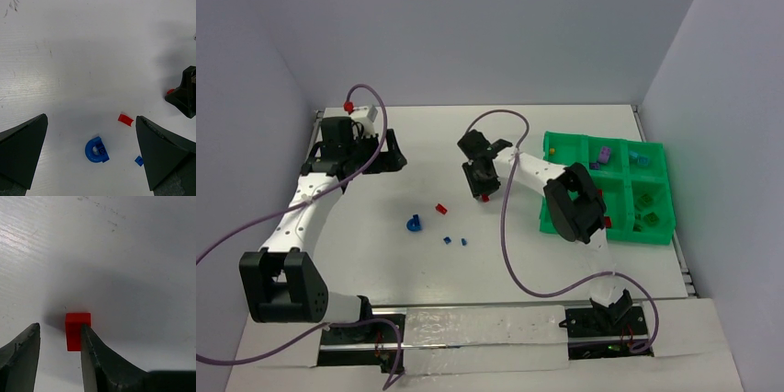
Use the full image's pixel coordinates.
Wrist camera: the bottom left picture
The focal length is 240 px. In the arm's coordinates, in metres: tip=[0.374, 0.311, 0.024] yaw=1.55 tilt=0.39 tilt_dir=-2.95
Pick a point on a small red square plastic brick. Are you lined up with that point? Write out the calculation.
Small red square plastic brick: pixel (76, 330)
Going straight down, the gripper lands at: (61, 320)
Error right in the image: about 0.011 m
Error up in the image: about -0.003 m
Image right, in the arm's axes = (cos(yaw), sin(yaw)) = (cos(1.55), sin(1.55)) = (0.021, 1.000)
Image up, in the arm's axes = (-sin(yaw), cos(yaw)) = (-1.000, 0.021)
Move = error right * image right + error up * image up = 0.011 * (0.021, 1.000) + (-0.003) * (-1.000, 0.021) = (0.003, 0.011) m
New position = tip + move = (0.374, 0.311) + (0.003, 0.011) = (0.377, 0.322) m
Distance to move = sqrt(0.003^2 + 0.011^2) = 0.011 m
Lined up (within 0.02 m)? 0.011 < 0.02, so yes
